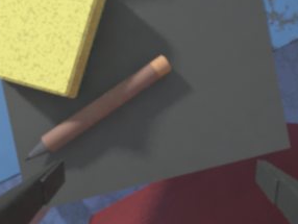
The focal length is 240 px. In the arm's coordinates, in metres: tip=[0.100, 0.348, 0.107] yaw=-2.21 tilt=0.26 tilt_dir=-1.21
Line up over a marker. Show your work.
Marker: at (100, 107)
Going straight down, the gripper lands at: (149, 149)
Error right in the image ≈ -0.038 m
Error up in the image ≈ 0.034 m
Image right, in the arm's axes = (cos(yaw), sin(yaw)) = (cos(-2.21), sin(-2.21)) = (-0.597, -0.803)
Image up, in the arm's axes = (-sin(yaw), cos(yaw)) = (0.803, -0.597)
Move = error right · image right + error up · image up = -0.038 · (-0.597, -0.803) + 0.034 · (0.803, -0.597) = (0.050, 0.010) m
New position = tip + move = (0.100, 0.348) + (0.050, 0.010) = (0.150, 0.358) m
Length of the move = √(0.050² + 0.010²) = 0.051 m
Lined up before moving (within 0.02 m)? 0.051 ≥ 0.02, so no
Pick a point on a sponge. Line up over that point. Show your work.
Sponge: at (43, 19)
Going straight down, the gripper lands at: (149, 149)
Error right in the image ≈ -0.071 m
Error up in the image ≈ 0.091 m
Image right, in the arm's axes = (cos(yaw), sin(yaw)) = (cos(-2.21), sin(-2.21)) = (-0.597, -0.803)
Image up, in the arm's axes = (-sin(yaw), cos(yaw)) = (0.803, -0.597)
Move = error right · image right + error up · image up = -0.071 · (-0.597, -0.803) + 0.091 · (0.803, -0.597) = (0.115, 0.003) m
New position = tip + move = (0.100, 0.348) + (0.115, 0.003) = (0.215, 0.351) m
Length of the move = √(0.115² + 0.003²) = 0.115 m
Lined up before moving (within 0.02 m)? 0.115 ≥ 0.02, so no
